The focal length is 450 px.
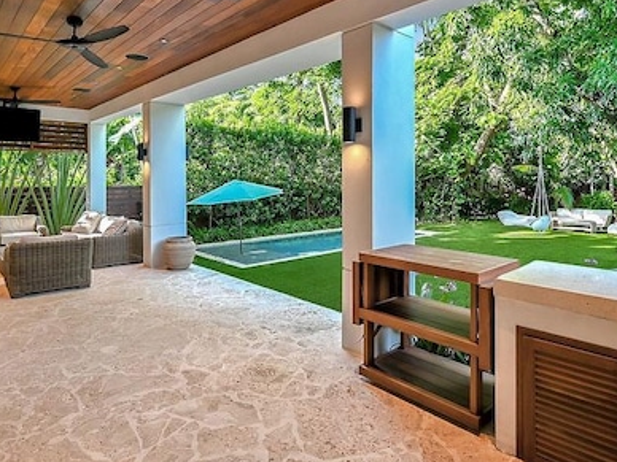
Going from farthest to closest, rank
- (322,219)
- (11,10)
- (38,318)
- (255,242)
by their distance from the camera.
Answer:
(322,219), (255,242), (38,318), (11,10)

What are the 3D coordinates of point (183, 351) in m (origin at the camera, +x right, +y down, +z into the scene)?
(-1.11, 1.06, 4.07)

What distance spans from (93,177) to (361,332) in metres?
8.55

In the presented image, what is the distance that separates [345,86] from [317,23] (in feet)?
2.40

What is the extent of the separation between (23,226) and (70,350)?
557 centimetres

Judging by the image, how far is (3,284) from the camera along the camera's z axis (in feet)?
21.3

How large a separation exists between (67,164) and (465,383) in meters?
9.75

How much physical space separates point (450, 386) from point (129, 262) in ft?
21.2

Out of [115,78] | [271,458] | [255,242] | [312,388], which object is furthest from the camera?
[255,242]

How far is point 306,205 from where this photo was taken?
13.2m

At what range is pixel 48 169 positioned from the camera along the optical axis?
10.1 metres

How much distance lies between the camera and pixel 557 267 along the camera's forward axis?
2874 mm

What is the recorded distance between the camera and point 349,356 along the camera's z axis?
13.1 ft

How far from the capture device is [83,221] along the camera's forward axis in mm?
9069

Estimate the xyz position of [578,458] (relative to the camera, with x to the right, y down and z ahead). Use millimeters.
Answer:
(1327, 1111, 2345)

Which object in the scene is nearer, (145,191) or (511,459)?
(511,459)

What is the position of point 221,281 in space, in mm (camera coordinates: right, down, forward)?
(-1293, 733, 6728)

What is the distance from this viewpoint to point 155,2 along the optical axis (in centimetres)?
401

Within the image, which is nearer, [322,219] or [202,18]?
[202,18]

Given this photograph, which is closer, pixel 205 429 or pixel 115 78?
pixel 205 429

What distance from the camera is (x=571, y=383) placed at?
233 cm

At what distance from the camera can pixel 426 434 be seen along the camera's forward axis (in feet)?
9.28

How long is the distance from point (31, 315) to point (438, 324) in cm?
444
